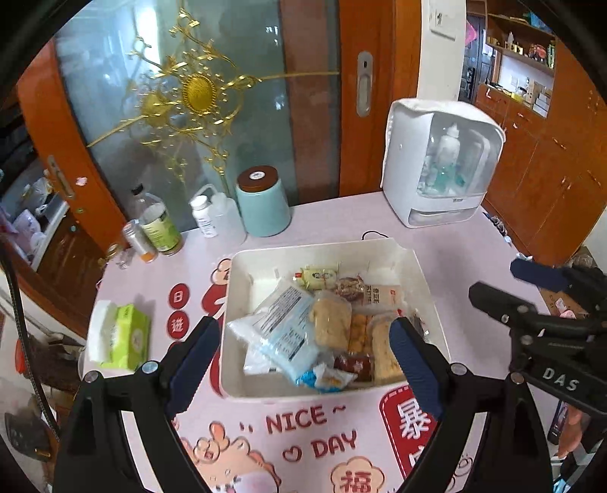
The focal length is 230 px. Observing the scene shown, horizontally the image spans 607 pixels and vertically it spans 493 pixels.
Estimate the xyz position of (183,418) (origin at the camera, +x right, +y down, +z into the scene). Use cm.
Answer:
(-20.4, 27.9, 29.2)

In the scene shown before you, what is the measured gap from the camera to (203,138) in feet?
1.437

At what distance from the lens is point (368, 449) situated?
0.255 m

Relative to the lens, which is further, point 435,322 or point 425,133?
point 425,133

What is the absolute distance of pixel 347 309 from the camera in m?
0.352

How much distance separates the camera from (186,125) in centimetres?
40.1

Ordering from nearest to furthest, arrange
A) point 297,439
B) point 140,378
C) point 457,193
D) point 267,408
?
point 140,378
point 297,439
point 267,408
point 457,193

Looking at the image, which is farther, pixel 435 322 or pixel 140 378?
pixel 435 322

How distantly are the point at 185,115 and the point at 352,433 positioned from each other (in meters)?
0.662

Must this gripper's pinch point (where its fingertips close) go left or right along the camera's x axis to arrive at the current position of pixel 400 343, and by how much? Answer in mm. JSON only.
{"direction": "right", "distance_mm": 47}

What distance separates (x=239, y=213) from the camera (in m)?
0.509

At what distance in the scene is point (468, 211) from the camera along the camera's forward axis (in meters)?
0.490

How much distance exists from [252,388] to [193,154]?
50.2cm

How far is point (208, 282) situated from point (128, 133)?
0.402 m

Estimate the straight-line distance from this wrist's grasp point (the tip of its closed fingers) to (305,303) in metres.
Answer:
0.235

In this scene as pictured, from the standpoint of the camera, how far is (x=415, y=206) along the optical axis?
0.452 m

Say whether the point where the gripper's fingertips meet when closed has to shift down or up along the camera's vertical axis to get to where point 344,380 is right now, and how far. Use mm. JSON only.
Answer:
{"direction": "down", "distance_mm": 135}

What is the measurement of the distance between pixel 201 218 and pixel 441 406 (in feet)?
1.775

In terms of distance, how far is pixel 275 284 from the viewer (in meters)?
0.453

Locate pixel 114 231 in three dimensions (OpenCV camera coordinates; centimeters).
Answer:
(-54.3, -7.4, 51.2)

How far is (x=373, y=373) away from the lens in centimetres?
29.1

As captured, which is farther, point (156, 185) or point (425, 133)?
point (156, 185)

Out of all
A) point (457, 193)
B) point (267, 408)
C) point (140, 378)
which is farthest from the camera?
point (457, 193)

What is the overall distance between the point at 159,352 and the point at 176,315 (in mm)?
88

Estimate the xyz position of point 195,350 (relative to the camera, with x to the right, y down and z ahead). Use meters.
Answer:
(-0.043, 0.038, 0.083)

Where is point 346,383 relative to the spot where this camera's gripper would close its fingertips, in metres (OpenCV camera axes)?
(0.062, 0.139, 0.152)

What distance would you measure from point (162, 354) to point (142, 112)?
508 mm
